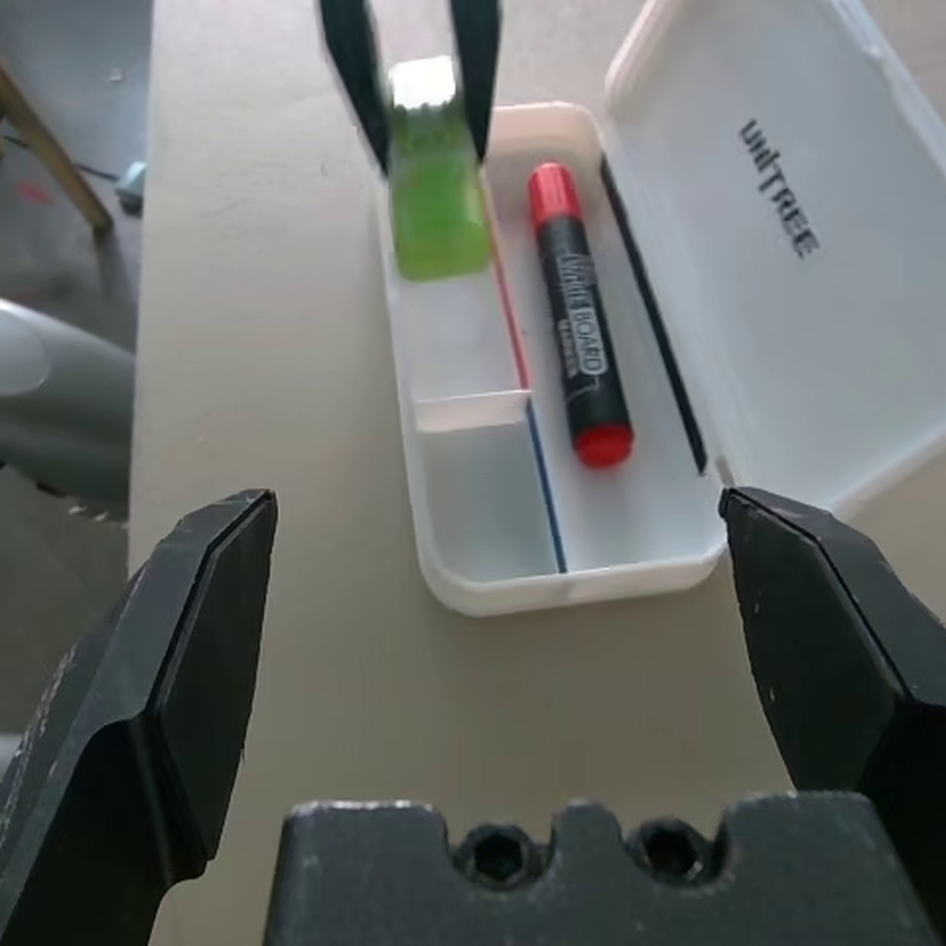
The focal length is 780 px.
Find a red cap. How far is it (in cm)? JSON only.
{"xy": [554, 196], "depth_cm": 27.9}
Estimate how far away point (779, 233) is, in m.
0.215
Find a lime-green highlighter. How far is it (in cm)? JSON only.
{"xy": [440, 225], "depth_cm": 20.8}
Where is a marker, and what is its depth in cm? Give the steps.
Location: (602, 434)
Opposite edges: (552, 321), (602, 310)
Span in pixels = sqrt((602 - 552)**2 + (321 - 310)**2) = 51 px
Actual span ~ 1.6 cm
Depth = focal length * actual span / span in pixels = 780 * 1.6 / 51 = 24.5 cm
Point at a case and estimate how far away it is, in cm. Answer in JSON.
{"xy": [816, 334], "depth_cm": 19.8}
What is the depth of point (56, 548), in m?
1.102
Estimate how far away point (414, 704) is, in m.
0.205
